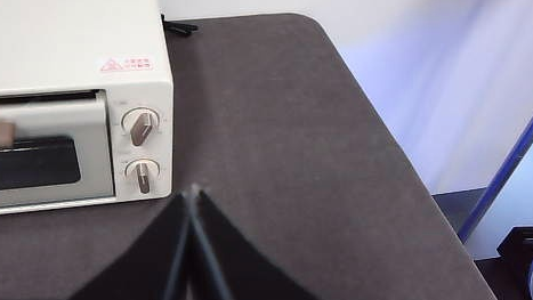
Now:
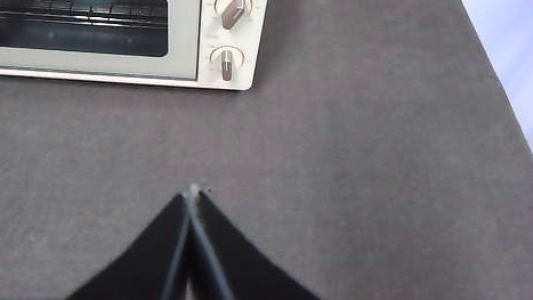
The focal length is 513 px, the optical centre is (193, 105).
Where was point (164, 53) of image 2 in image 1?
[77, 178]
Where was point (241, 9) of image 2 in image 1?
[149, 126]
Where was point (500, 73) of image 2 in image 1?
[399, 125]
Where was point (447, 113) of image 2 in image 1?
[360, 186]
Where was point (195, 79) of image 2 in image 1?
[113, 195]
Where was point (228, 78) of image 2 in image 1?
[147, 190]
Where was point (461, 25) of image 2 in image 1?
[356, 97]
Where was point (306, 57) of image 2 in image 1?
[221, 150]
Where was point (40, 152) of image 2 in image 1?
out of view
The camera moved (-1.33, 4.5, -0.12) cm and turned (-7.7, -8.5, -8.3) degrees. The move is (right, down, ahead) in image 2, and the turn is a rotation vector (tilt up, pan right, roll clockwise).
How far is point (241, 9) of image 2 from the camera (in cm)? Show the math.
Match in image 1: (149, 126)
Lens distortion: small
Corrected for the turn = (149, 126) rotated by (7.7, 8.5, 8.3) degrees = (228, 56)
Disparity in y = 56 - 9 = 47 px
Pixels from centre = 56 - 105 = -49 px
Depth = (focal length * move down - pixels from centre * move ahead) / disparity = (513 * 4.5 - (-49) * (-0.12)) / 47 = (2308.5 - 5.88) / 47 = 2302.62 / 47 = 49.0 cm
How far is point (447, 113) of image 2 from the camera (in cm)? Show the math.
Match in image 1: (360, 186)
Lens distortion: small
Corrected for the turn = (360, 186) rotated by (7.7, 8.5, 8.3) degrees = (436, 149)
Disparity in y = 149 - 113 = 36 px
Pixels from centre = 149 - 105 = 44 px
Depth = (focal length * move down - pixels from centre * move ahead) / disparity = (513 * 4.5 - 44 * (-0.12)) / 36 = (2308.5 - (-5.28)) / 36 = 2313.78 / 36 = 64.3 cm
